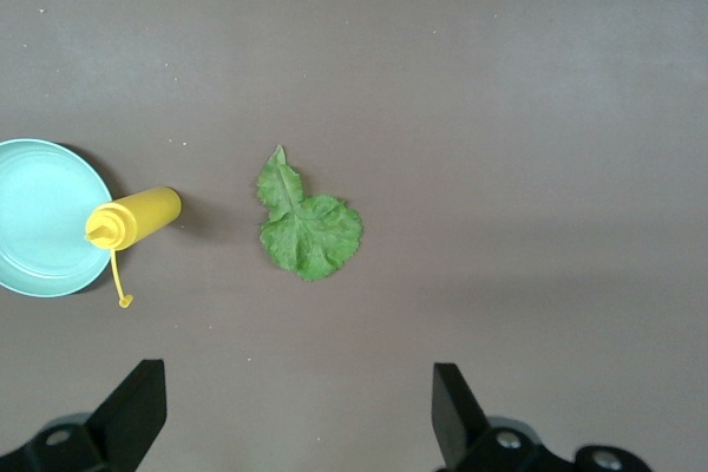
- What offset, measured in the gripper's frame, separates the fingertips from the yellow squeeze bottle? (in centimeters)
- Left by 19 centimeters, up by 1 centimeter and forward by 27 centimeters
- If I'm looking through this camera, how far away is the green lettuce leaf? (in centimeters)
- 57 centimeters
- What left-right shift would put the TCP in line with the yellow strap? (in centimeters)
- Left by 20 centimeters
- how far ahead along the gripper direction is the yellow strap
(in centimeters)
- 30 centimeters
